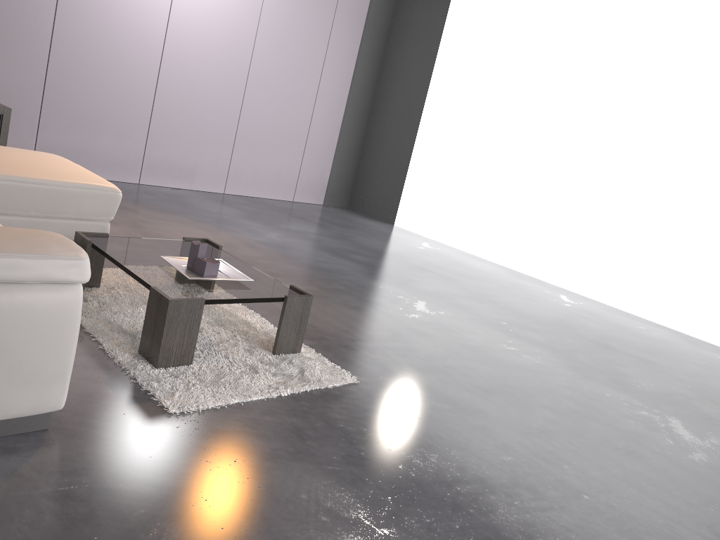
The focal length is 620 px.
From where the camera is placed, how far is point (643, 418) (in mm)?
3067

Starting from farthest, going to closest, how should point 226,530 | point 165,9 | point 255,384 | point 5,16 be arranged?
point 165,9, point 5,16, point 255,384, point 226,530

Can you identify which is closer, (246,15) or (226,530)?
(226,530)

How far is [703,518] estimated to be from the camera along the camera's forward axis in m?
2.20

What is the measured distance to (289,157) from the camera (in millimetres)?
7425

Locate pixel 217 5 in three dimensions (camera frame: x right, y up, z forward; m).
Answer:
(-1.43, 2.34, 6.25)

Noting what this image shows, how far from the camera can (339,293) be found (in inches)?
157

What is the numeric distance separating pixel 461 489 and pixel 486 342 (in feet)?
5.79

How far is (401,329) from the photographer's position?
3.55m

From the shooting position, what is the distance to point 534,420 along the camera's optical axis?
2.71 meters

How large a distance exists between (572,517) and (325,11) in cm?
636

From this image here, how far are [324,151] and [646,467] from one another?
5.86 m

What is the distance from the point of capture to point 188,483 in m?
1.69

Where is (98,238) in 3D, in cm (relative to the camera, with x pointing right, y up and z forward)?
(-121, 1, 287)

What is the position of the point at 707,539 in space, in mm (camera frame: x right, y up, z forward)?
(1152, -995, 2063)

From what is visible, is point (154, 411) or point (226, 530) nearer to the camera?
point (226, 530)

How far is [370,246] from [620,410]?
317cm

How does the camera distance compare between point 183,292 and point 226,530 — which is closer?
point 226,530

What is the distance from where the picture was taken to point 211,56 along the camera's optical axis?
6.36m

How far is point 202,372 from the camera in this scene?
235 cm

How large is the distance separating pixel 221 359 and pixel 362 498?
3.05 ft

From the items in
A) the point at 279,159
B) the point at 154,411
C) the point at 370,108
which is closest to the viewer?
the point at 154,411

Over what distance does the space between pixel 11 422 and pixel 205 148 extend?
518cm
